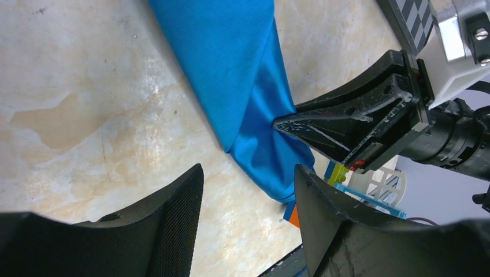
<question>Are my finger tips less than 2.7 in off from the bright blue napkin near 220,32? Write 1 for yes and 0 for no.</question>
<answer>0</answer>
